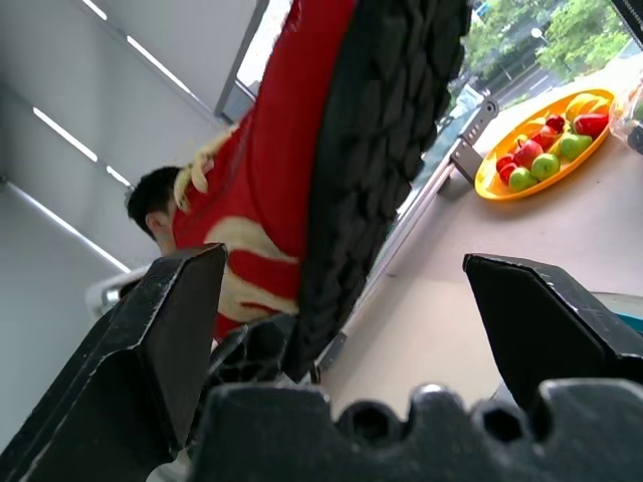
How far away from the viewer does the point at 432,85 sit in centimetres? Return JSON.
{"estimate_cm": 12.8}

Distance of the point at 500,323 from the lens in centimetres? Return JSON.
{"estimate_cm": 8.8}

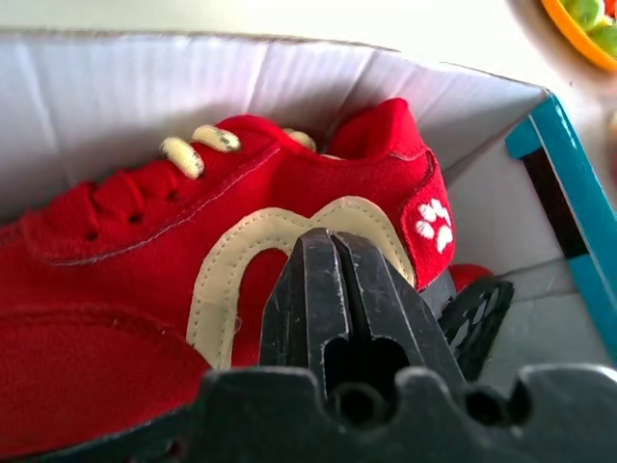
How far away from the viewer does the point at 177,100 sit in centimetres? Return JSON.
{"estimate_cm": 9.9}

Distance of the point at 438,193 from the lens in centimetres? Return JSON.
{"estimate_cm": 12.1}

